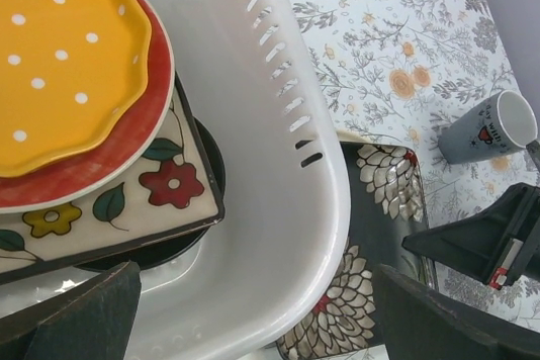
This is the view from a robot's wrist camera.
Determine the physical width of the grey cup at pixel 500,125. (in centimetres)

6.1 cm

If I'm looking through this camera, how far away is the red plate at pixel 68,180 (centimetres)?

23.8 cm

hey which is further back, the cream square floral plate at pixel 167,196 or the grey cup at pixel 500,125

the grey cup

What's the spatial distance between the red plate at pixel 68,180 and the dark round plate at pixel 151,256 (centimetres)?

7.1 cm

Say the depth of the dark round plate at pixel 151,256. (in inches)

10.6 in

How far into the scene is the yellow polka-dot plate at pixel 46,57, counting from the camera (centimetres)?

25.6 cm

